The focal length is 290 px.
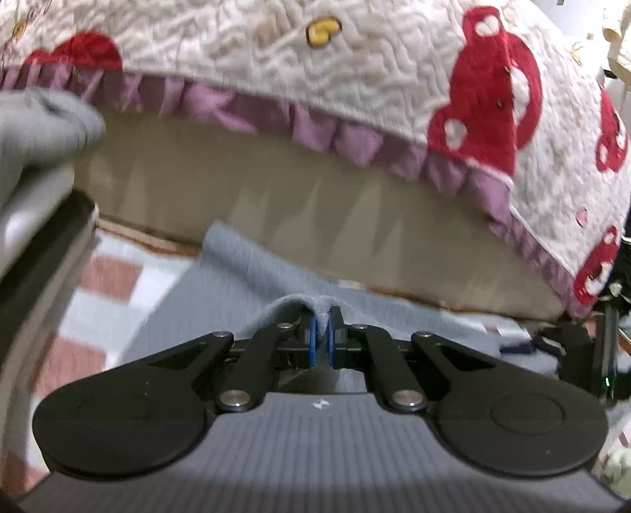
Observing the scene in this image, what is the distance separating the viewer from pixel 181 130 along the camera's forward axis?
31.4cm

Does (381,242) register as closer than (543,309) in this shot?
Yes

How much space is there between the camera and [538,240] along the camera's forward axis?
45.1 centimetres

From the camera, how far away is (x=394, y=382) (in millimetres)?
65

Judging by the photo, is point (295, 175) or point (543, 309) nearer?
point (295, 175)

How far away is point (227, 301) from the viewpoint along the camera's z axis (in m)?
0.298

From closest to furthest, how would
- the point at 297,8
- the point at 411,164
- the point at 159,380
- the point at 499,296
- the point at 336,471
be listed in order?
1. the point at 336,471
2. the point at 159,380
3. the point at 297,8
4. the point at 411,164
5. the point at 499,296

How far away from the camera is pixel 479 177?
1.133 feet

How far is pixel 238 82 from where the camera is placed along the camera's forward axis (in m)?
0.283

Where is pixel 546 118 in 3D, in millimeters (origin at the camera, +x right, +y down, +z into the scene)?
(391, -215, 347)

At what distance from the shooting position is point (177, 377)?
0.063 metres

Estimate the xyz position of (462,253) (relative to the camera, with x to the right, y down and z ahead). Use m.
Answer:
(0.253, 0.015, 0.461)

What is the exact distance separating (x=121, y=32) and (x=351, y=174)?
368 mm

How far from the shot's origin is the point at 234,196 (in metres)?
0.367

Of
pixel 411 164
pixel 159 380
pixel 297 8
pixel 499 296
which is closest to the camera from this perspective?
pixel 159 380

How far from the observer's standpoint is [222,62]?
10.60 inches

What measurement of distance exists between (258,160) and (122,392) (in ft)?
1.078

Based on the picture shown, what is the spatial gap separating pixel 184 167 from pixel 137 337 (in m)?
0.218

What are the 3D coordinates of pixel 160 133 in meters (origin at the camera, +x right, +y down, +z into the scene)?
(-0.196, -0.140, 0.310)

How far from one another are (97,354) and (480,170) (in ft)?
1.579

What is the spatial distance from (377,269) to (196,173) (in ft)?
0.986

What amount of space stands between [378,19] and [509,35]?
0.229 metres

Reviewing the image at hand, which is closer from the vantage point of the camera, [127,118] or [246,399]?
[246,399]
